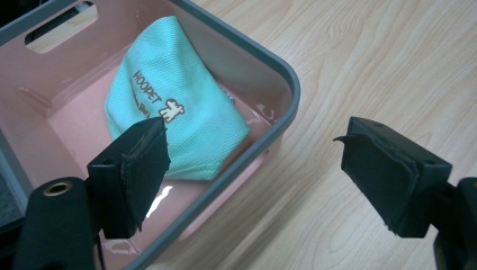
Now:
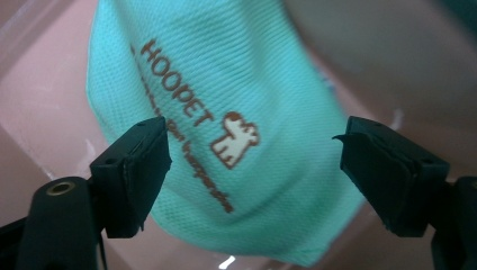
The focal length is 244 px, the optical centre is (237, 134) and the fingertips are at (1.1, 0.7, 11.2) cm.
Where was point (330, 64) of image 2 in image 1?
[232, 90]
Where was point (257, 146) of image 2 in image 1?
[183, 114]
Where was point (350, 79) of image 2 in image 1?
[242, 93]
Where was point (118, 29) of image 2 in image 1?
[125, 74]
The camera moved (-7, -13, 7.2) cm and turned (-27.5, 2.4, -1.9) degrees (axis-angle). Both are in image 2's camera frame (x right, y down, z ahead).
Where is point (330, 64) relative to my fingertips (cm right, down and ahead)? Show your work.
Match in image 1: (232, 90)
Lens distortion: small
Without the rotation = (232, 90) rotated by (27.5, -2.4, 1.9) degrees = (223, -55)
Shift in y = -55 - 64 = -119 px
Pixels from centre = -55 - 134 = -189 px
Depth = (focal length * move down - pixels from centre * move ahead) / shift = (244 * (-13) - (-189) * 7.2) / (-119) = (-3172 - (-1360.8)) / (-119) = -1811.2 / (-119) = 15.2 cm
Right of the camera = (x - centre x) * depth / focal length = (330 - 237) * 15.2 / 244 = 5.8 cm
Down from the camera = (y - centre y) * depth / focal length = (64 - 134) * 15.2 / 244 = -4.4 cm
From the fingertips = (right, down, depth) - fingertips = (5.8, -4.4, 15.2) - (1.1, 0.7, 11.2) = (4.7, -5.1, 4.0) cm
Is that point where the fingertips would close? no
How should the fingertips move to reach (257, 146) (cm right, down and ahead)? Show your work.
Match in image 1: (183, 114)
Lens distortion: small
Without the rotation = (183, 114) rotated by (27.5, -2.4, 1.9) degrees = (164, -23)
Shift in y = -23 - 146 = -169 px
Pixels from centre = -23 - 134 = -157 px
Depth = (focal length * move down - pixels from centre * move ahead) / shift = (244 * (-13) - (-157) * 7.2) / (-169) = (-3172 - (-1130.4)) / (-169) = -2041.6 / (-169) = 12.1 cm
Right of the camera = (x - centre x) * depth / focal length = (257 - 237) * 12.1 / 244 = 1.0 cm
Down from the camera = (y - centre y) * depth / focal length = (146 - 134) * 12.1 / 244 = 0.6 cm
From the fingertips = (right, down, depth) - fingertips = (1.0, 0.6, 12.1) - (1.1, 0.7, 11.2) = (-0.1, -0.1, 0.9) cm
Is that point where the fingertips would close? maybe
